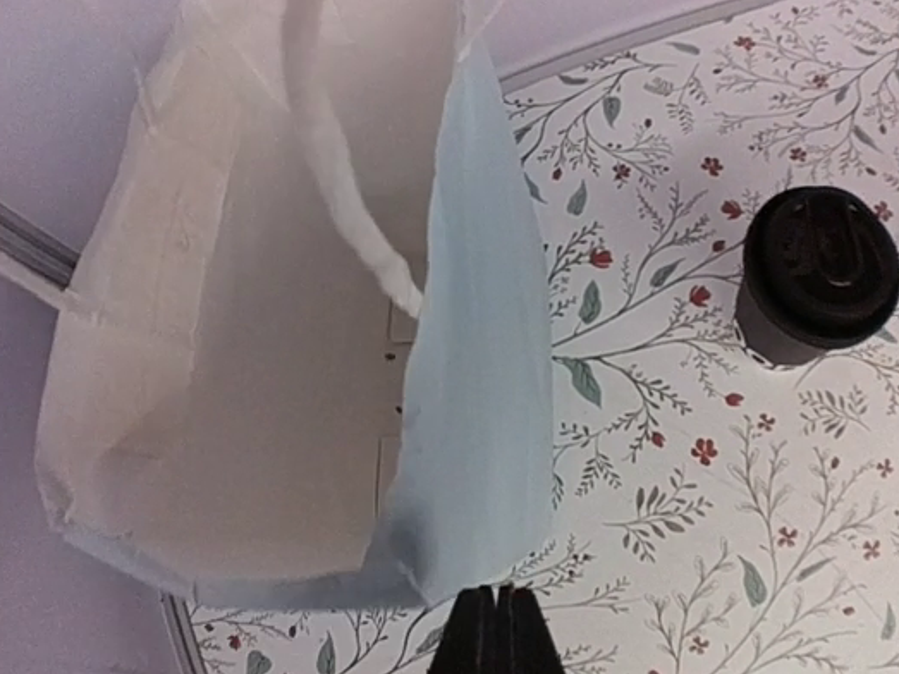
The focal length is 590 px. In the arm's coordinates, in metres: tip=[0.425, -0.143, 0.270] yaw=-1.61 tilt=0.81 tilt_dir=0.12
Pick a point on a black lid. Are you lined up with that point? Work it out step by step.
Black lid: pixel (820, 258)
Where the gripper would land if it went straight down: (568, 545)
Gap right in the image ≈ 0.136 m
Gap up in the image ≈ 0.129 m
Image right, in the arm's axes = (cos(yaw), sin(yaw)) = (cos(-1.61), sin(-1.61)) = (-0.039, -0.999)
Image up, in the arm's axes = (-sin(yaw), cos(yaw)) = (0.999, -0.039)
Move = gap right · image right + gap up · image up = 0.136 · (-0.039, -0.999) + 0.129 · (0.999, -0.039) = (0.124, -0.141) m
Target = tip + move = (0.425, -0.143) + (0.124, -0.141) = (0.549, -0.284) m
Distance to move = √(0.124² + (-0.141)²) = 0.188 m
Lined up (within 0.02 m)? 0.188 ≥ 0.02, so no
